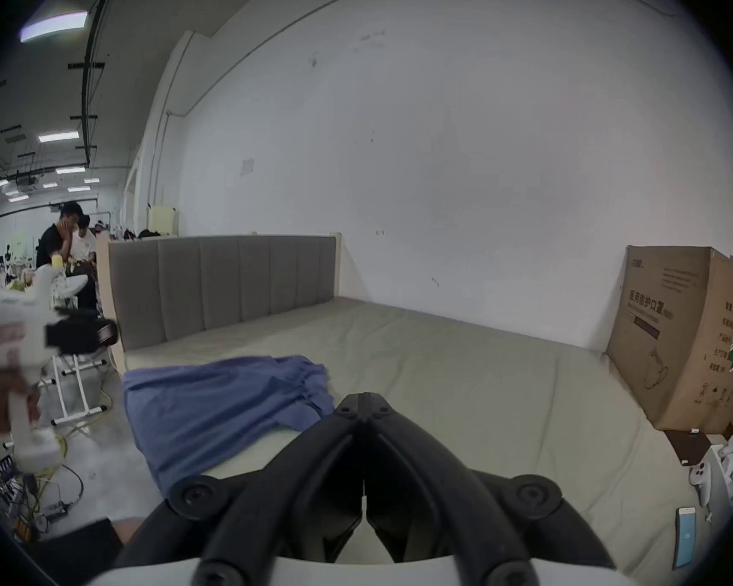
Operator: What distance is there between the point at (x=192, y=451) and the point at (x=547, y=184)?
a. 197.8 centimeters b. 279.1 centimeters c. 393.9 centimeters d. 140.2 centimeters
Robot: d
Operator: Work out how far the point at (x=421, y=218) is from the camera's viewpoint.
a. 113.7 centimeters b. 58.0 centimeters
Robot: a
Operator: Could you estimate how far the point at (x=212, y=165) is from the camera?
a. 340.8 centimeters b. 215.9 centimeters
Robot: b
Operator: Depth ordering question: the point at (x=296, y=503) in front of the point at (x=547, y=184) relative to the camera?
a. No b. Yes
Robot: b
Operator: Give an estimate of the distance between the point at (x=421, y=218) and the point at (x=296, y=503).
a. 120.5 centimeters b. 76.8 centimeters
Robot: a
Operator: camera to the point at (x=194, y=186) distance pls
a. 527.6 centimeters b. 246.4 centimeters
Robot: b
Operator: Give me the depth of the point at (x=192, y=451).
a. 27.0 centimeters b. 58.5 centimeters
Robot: a
